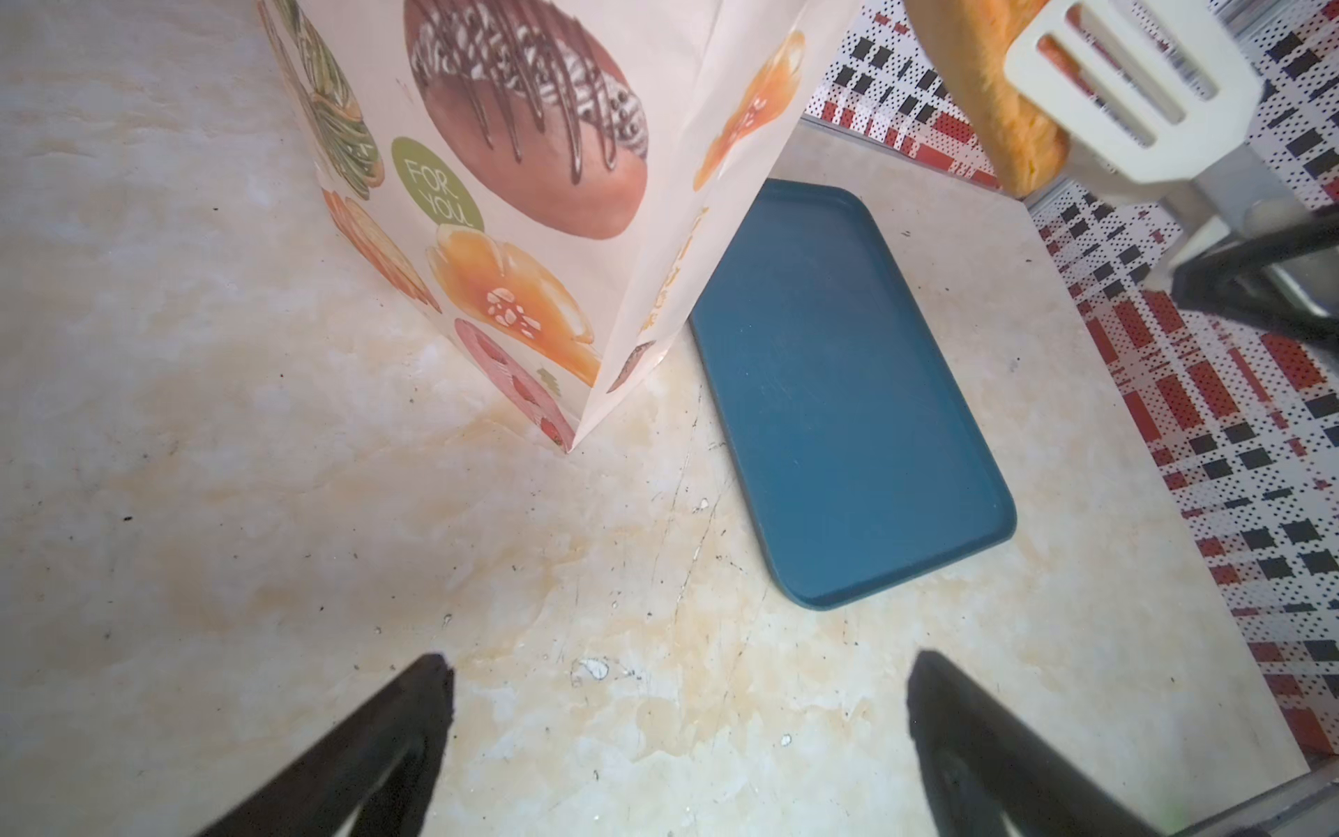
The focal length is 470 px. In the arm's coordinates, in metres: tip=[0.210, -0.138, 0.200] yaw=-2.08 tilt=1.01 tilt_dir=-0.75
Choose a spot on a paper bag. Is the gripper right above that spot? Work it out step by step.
Paper bag: pixel (546, 149)
Spot straight below the gripper: (550, 688)
Offset right in the picture ~ -0.042 m
Offset up in the picture ~ 0.126 m
Picture right, in the arm's axes = (cos(yaw), sin(yaw)) = (cos(-2.08), sin(-2.08)) = (-0.487, -0.873)
Picture up, in the arm's axes = (-sin(yaw), cos(yaw)) = (0.873, -0.487)
Move = offset right * picture right + offset up * picture up = -0.042 * (-0.487, -0.873) + 0.126 * (0.873, -0.487) = (0.130, -0.025) m
New position = tip + move = (0.210, -0.138) + (0.130, -0.025) = (0.340, -0.163) m
Length of the move = sqrt(0.130**2 + (-0.025)**2) = 0.132 m
Lined up (within 0.02 m)? 0.132 >= 0.02, so no
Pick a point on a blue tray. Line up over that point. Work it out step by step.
Blue tray: pixel (876, 492)
Spot straight below the gripper: (550, 688)
Offset right in the picture ~ 0.244 m
Offset up in the picture ~ 0.127 m
Picture right, in the arm's axes = (cos(yaw), sin(yaw)) = (cos(-2.08), sin(-2.08)) = (-0.487, -0.873)
Picture up, in the arm's axes = (-sin(yaw), cos(yaw)) = (0.873, -0.487)
Move = offset right * picture right + offset up * picture up = 0.244 * (-0.487, -0.873) + 0.127 * (0.873, -0.487) = (-0.008, -0.275) m
New position = tip + move = (0.210, -0.138) + (-0.008, -0.275) = (0.202, -0.413) m
Length of the move = sqrt((-0.008)**2 + (-0.275)**2) = 0.275 m
Lined up to begin with (within 0.02 m)? 0.275 >= 0.02, so no
